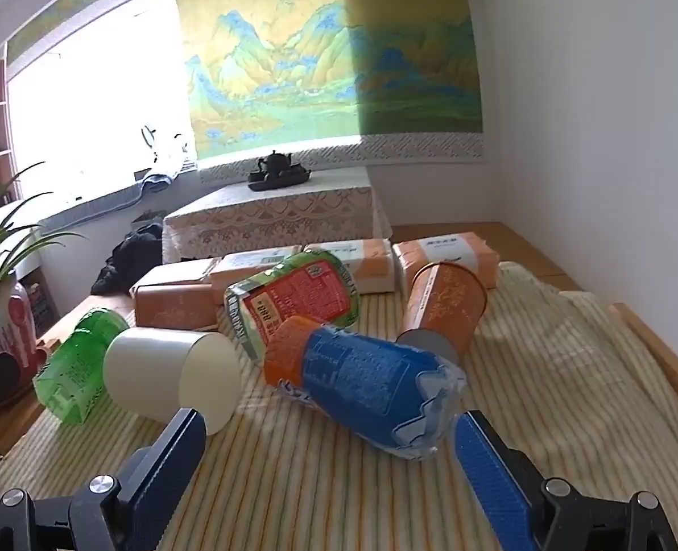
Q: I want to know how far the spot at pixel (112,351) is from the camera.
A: ~0.7 ft
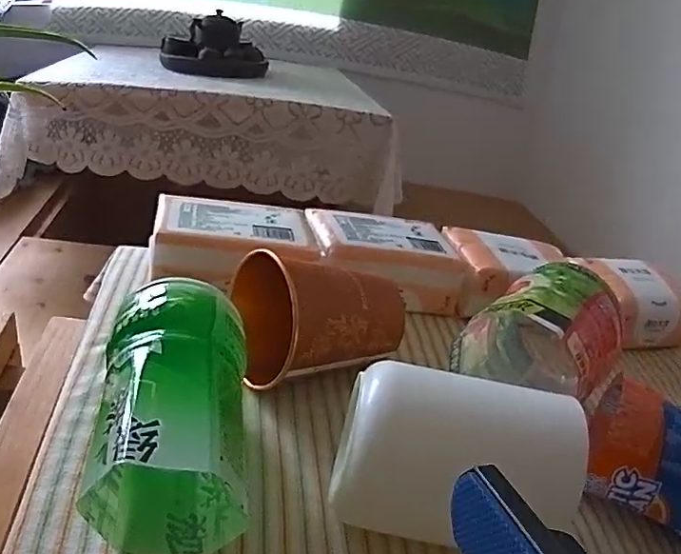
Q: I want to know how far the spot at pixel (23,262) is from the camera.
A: ~3.2 ft
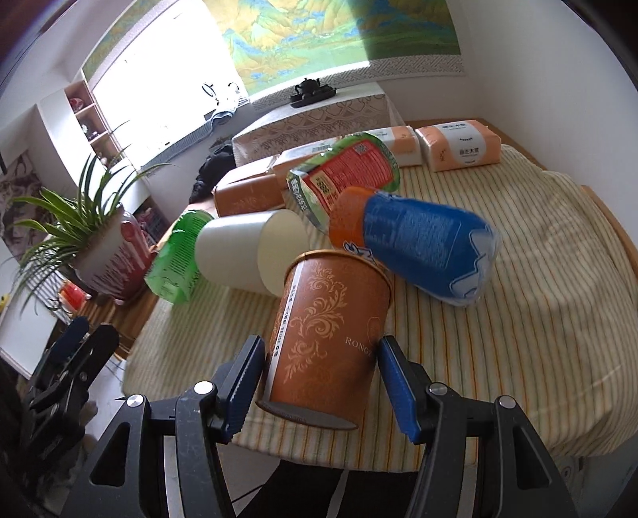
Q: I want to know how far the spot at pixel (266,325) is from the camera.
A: ~0.7 ft
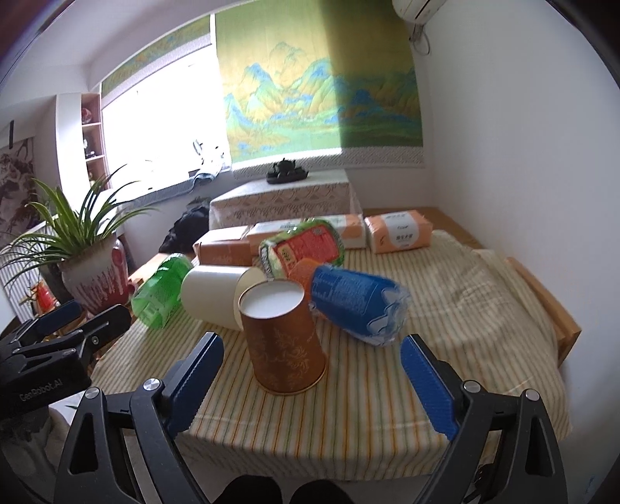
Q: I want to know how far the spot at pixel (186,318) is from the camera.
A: ~1.0 ft
